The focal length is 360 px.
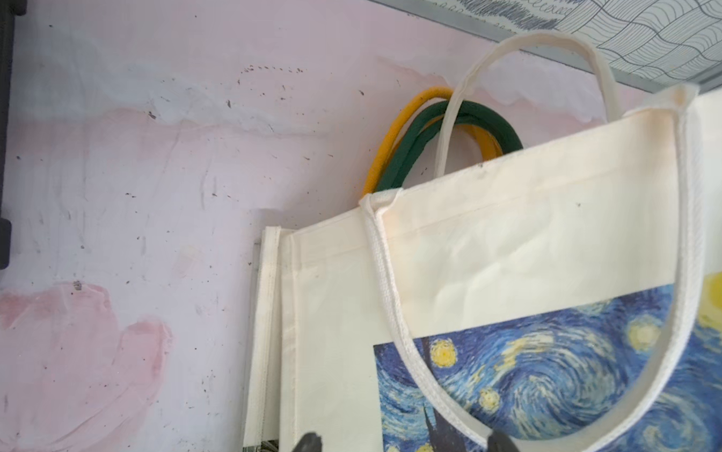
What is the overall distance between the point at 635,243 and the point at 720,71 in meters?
0.72

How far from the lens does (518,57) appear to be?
480 millimetres

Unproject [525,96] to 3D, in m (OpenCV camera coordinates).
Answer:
(0.222, -0.162, 0.470)

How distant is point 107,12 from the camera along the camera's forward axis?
31.1cm

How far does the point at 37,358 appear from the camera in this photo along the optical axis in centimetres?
25.1

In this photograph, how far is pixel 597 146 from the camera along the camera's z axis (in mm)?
182

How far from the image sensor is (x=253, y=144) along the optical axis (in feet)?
1.08

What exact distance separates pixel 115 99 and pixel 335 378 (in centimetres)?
25.2

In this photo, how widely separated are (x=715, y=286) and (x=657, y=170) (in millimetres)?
60

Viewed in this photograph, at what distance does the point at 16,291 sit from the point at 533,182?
0.32 m

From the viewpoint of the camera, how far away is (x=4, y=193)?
0.27 meters

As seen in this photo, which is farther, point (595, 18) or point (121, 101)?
point (595, 18)

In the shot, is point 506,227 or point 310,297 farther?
point 310,297

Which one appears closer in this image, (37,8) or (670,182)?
(670,182)

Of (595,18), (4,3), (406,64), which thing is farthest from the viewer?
(595,18)

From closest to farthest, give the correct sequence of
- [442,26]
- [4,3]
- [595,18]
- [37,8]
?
[4,3] → [37,8] → [442,26] → [595,18]

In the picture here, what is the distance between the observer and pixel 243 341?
0.957 ft

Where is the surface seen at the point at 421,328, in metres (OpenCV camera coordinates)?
(0.038, 0.059, 0.216)

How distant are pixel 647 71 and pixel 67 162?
0.81 metres

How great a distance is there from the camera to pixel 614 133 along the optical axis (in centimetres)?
17.9

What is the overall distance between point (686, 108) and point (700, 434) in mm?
149

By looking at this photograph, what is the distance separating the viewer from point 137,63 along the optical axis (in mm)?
311

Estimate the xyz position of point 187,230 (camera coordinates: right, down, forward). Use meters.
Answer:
(-0.130, 0.004, 0.296)
